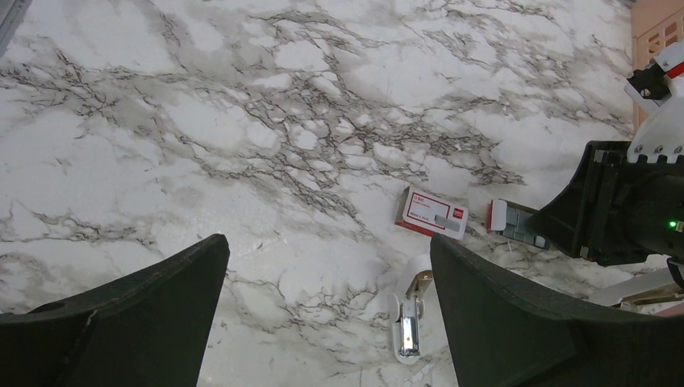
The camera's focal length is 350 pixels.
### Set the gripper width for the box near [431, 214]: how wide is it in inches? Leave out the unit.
1.6

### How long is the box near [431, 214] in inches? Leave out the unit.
2.8

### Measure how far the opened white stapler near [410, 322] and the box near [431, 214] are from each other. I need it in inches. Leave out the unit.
4.2

